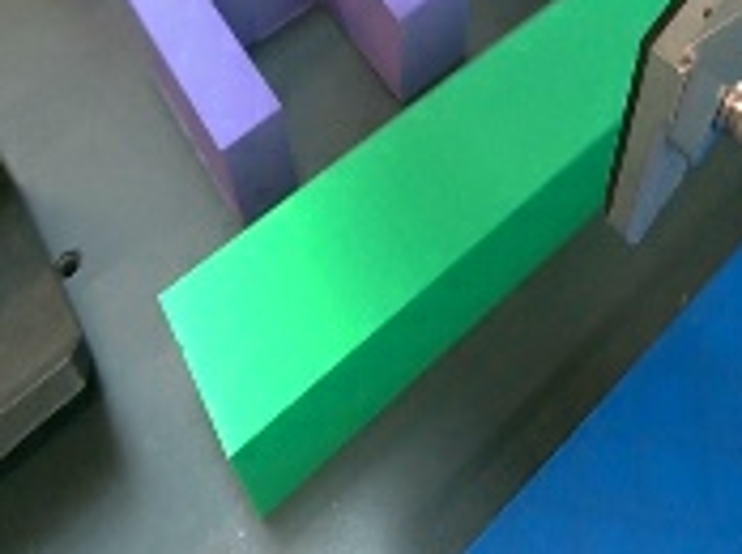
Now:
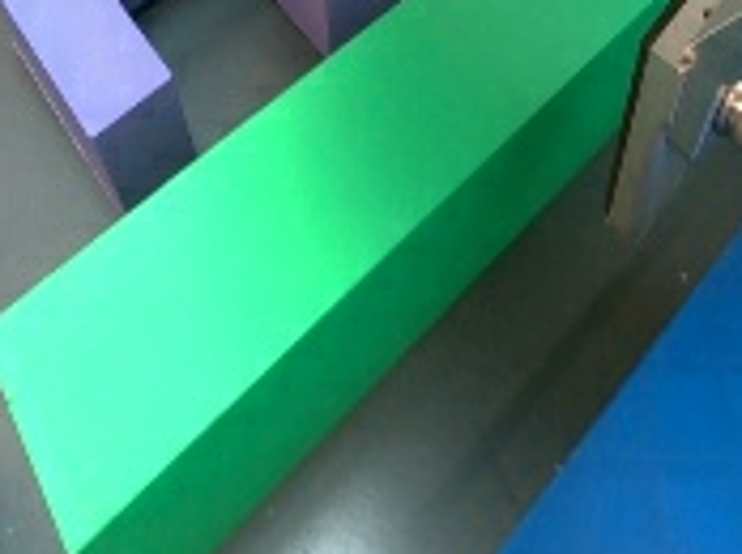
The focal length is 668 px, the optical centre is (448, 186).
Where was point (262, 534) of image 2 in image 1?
[344, 469]
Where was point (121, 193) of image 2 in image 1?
[239, 200]
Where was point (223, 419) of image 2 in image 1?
[331, 373]
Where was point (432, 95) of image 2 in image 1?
[488, 145]
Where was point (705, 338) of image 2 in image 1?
[686, 348]
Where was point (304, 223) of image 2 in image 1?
[390, 236]
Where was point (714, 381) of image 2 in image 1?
[690, 379]
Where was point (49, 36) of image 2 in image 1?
[194, 74]
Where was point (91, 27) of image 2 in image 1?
[225, 69]
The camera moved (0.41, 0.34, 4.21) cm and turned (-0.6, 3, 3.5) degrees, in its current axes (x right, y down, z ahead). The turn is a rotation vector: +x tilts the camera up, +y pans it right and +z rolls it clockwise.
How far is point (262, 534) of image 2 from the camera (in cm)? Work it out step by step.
In image 1: (344, 469)
Lens distortion: small, but non-square pixels can throw off triangulation
Depth by eye ≈ 13.5 cm
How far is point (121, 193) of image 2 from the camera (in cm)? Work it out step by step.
In image 1: (239, 200)
Lens distortion: small
Corrected for the turn = (239, 200) rotated by (0.6, -3, -3.5) degrees = (201, 207)
Disparity in x = 201 - 121 = 80 px
Pixels from centre = 201 - 448 = -247 px
Depth = (focal length × move right - pixels from centre × move ahead) / disparity = (668 × 0.41 - (-247) × 4.21) / 80 = (273.88 - (-1039.87)) / 80 = 1313.75 / 80 = 16.4 cm
